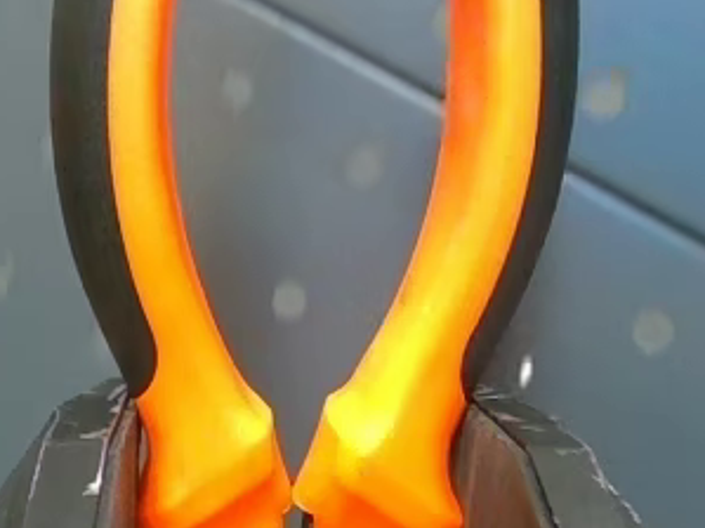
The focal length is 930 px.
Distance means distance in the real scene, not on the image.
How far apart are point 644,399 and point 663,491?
0.014 m

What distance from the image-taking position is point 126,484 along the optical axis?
9.6cm

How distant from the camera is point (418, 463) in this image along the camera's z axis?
0.354ft

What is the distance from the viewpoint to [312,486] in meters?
0.110

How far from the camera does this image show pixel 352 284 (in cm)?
15.4

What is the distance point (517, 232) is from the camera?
4.17 inches

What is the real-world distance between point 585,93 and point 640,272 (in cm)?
2.7

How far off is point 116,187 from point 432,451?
0.047 meters

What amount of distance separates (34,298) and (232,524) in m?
0.077

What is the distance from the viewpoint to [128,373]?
103 millimetres

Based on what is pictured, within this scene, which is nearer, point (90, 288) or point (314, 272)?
point (90, 288)

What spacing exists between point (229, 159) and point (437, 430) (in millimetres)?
68

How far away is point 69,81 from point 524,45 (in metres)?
0.047

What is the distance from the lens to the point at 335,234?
154 mm

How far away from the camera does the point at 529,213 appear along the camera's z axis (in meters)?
0.106

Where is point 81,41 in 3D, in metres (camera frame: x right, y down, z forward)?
(-0.028, -0.023, 0.094)

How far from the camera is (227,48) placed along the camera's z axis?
6.18 inches

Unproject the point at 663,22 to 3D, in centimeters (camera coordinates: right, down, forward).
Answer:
(4.3, -3.4, 14.3)

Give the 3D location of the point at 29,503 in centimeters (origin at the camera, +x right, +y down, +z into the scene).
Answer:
(-3.2, 2.3, 8.6)

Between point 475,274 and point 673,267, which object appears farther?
point 673,267

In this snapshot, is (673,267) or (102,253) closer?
(102,253)
